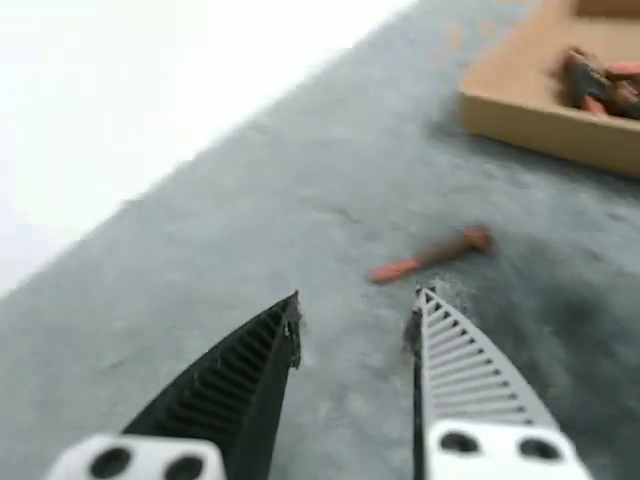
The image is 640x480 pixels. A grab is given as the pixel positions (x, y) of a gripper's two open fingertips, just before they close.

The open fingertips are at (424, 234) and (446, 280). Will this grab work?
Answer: Yes

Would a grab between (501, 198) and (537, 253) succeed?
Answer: No

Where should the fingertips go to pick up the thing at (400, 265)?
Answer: [[426, 238], [439, 278]]

